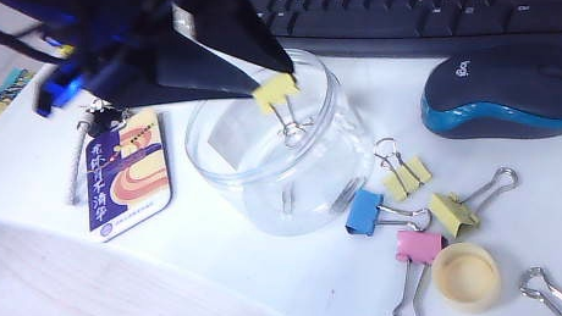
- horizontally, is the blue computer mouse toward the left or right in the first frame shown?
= right
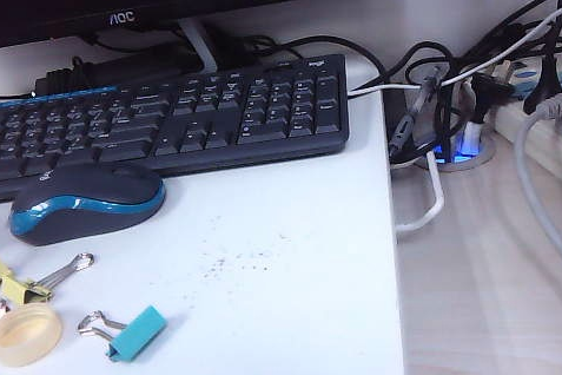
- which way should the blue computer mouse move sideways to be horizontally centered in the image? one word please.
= right
